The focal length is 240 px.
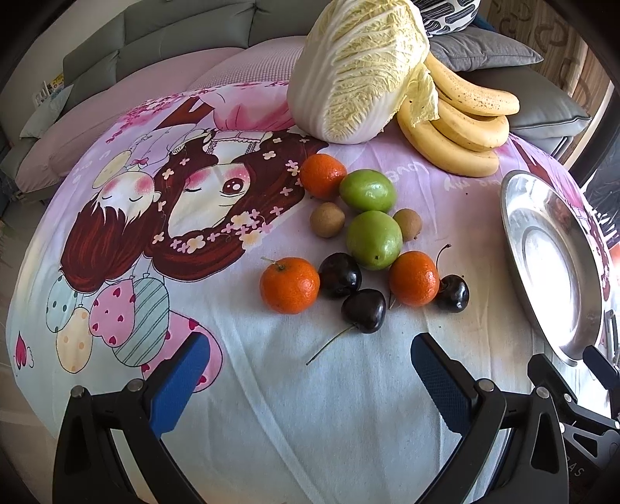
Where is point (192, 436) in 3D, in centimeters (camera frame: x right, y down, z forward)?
(-7.8, 11.3, 11.4)

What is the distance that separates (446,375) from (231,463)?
138mm

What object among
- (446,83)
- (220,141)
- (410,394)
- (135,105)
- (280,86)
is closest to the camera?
(410,394)

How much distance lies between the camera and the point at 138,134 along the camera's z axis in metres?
0.246

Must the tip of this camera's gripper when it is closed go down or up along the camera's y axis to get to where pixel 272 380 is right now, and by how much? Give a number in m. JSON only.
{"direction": "down", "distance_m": 0.036}

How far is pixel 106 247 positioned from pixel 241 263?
0.155m

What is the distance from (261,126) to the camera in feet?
0.816

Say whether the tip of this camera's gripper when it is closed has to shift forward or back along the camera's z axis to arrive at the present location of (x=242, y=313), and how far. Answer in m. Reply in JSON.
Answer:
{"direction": "forward", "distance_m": 0.023}

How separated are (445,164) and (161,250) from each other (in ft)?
0.967

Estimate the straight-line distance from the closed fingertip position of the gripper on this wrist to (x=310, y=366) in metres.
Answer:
0.029

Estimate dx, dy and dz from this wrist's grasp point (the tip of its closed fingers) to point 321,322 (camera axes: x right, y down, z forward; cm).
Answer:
(0.8, 0.2, 2.2)

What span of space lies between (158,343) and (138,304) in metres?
0.039

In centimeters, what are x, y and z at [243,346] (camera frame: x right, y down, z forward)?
(-4.3, 5.2, 14.5)

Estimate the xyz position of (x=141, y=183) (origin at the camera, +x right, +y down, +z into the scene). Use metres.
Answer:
(-0.182, -0.090, 0.200)

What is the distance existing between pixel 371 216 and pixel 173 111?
14.25 inches

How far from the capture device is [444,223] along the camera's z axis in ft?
0.610

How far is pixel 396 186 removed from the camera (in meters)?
0.201

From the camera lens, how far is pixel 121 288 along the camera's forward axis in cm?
15.9

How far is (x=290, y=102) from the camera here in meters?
0.195

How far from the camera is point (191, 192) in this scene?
0.199 metres

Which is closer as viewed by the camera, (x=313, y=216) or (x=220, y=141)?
(x=313, y=216)

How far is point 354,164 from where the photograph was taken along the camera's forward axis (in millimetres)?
214

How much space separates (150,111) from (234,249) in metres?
0.365

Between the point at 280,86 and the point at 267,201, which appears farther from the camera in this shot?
the point at 280,86

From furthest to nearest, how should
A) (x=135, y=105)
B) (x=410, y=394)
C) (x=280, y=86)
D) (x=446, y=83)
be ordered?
1. (x=135, y=105)
2. (x=280, y=86)
3. (x=446, y=83)
4. (x=410, y=394)

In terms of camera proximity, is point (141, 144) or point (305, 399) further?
point (141, 144)

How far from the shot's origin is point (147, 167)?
8.17 inches
